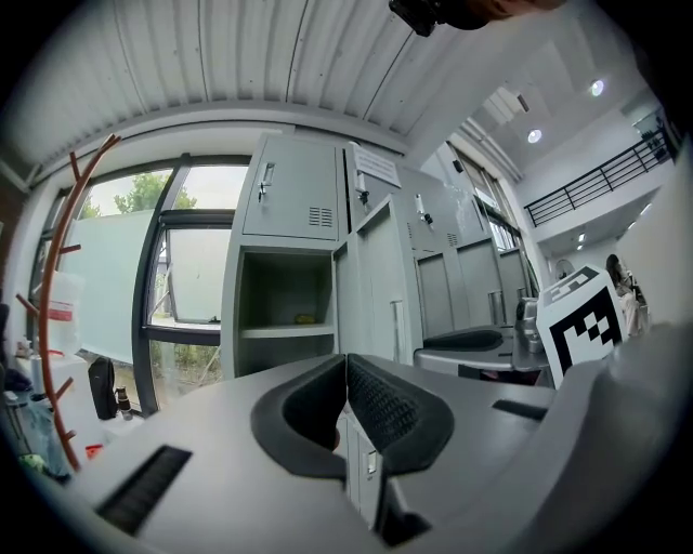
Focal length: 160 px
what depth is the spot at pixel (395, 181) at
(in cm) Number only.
60.8
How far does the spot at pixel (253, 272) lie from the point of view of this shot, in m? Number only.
0.517
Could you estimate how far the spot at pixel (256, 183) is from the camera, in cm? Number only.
42.1
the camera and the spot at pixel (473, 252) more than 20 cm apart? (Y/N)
Y
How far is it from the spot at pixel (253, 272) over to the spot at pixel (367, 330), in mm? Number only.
436
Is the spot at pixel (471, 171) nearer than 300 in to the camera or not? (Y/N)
Y
